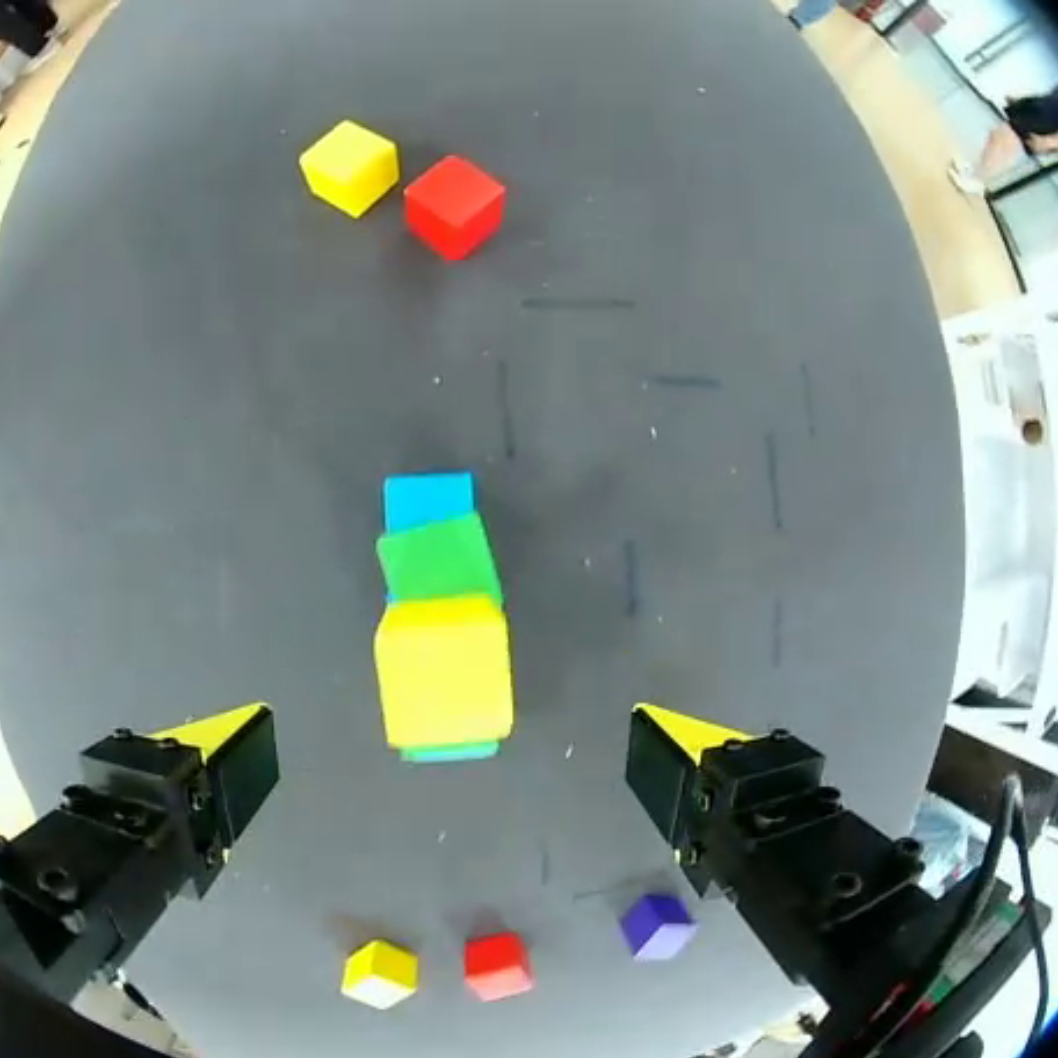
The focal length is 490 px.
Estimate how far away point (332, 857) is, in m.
0.20
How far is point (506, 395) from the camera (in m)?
0.19
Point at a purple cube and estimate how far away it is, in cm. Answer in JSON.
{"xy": [657, 926], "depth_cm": 19.1}
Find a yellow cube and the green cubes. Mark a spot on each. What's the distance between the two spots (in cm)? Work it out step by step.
Yellow cube: pixel (444, 669), depth ~ 10.9 cm
Green cubes: pixel (437, 560), depth ~ 13.8 cm
Difference in the image plane ~ 2.4 cm
Depth difference = 13.8 - 10.9 = 2.9 cm
Distance = sqrt(difference in the image plane**2 + depth difference**2) = sqrt(2.4**2 + 2.9**2) = 3.8 cm
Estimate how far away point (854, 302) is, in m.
0.20
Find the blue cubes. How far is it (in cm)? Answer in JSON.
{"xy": [428, 497], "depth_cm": 16.6}
